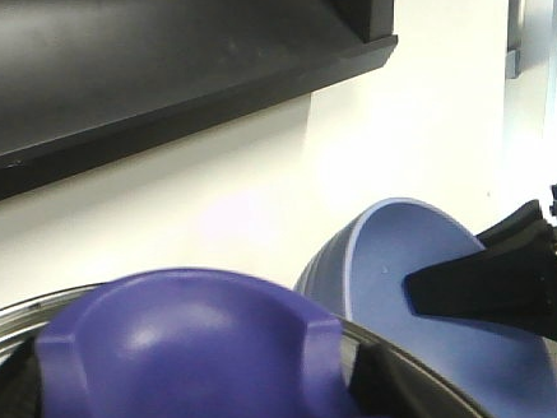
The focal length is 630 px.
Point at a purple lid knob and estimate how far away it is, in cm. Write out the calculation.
Position in the image: (200, 412)
Opposite edges: (42, 402), (352, 402)
Apparent span = 352 − 42 = 310 px
Actual span ≈ 5.0 cm
Depth = focal length × actual span ÷ apparent span = 630 × 5.0 ÷ 310 = 10.2 cm
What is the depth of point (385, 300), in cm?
31.9
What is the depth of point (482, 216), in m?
0.82
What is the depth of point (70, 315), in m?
0.11
